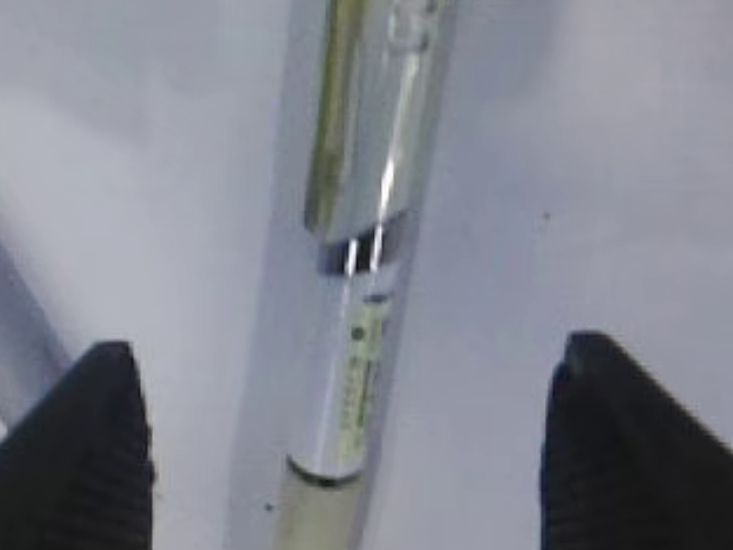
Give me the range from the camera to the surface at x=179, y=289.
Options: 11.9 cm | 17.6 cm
17.6 cm

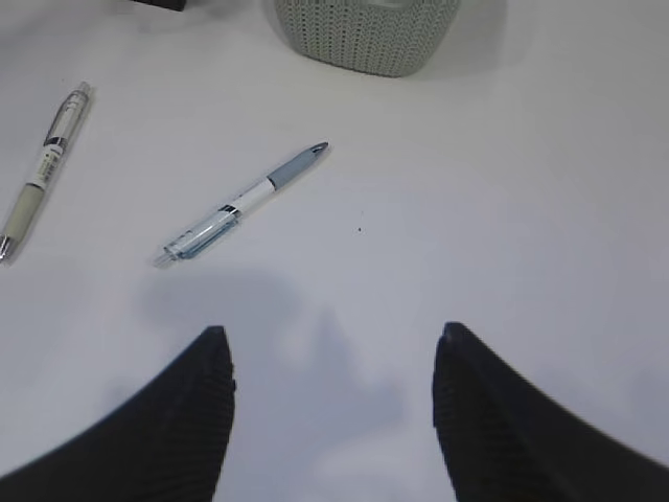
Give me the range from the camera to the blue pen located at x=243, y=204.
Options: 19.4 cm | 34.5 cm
34.5 cm

